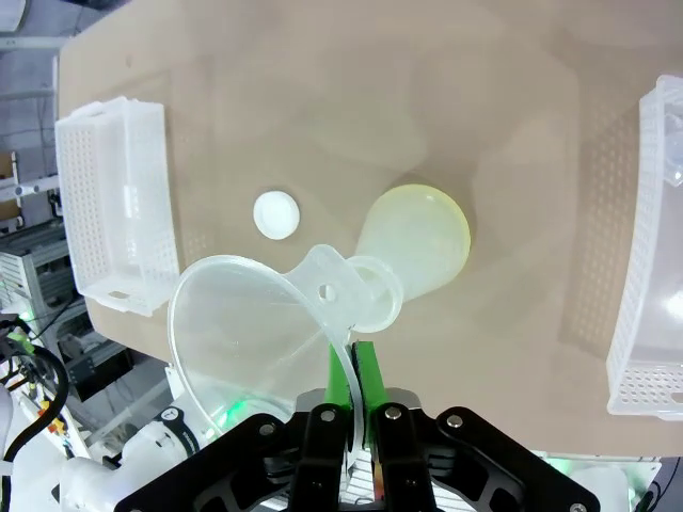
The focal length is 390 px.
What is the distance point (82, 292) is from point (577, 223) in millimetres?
691

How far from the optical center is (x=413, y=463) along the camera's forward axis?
0.083 m

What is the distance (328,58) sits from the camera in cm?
35.9

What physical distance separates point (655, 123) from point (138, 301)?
62.6 cm

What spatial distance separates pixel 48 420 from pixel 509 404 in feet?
2.230

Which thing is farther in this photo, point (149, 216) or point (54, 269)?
point (54, 269)

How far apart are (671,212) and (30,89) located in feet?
11.326

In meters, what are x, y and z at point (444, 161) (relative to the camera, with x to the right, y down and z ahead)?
(0.096, -0.095, 0.350)

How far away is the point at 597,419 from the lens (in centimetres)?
35.2

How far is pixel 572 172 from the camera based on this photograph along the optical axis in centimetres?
30.4

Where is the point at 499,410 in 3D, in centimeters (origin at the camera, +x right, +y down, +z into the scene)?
(18.0, 16.9, 39.8)

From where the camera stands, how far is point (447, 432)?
0.319 ft

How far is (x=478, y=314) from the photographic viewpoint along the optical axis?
1.243ft

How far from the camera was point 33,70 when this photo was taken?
197.1 centimetres

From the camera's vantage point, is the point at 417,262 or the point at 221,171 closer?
the point at 417,262

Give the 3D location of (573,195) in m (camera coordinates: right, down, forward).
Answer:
(0.212, -0.061, 0.310)

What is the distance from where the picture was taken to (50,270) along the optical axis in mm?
1677

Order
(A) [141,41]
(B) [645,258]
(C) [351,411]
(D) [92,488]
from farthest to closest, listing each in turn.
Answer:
(D) [92,488]
(A) [141,41]
(B) [645,258]
(C) [351,411]

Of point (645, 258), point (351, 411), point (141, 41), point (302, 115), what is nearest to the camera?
point (351, 411)

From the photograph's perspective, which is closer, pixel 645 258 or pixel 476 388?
pixel 645 258

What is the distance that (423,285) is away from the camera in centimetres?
37.2

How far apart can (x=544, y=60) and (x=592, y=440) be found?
0.417 meters

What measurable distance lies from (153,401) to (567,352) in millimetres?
2513
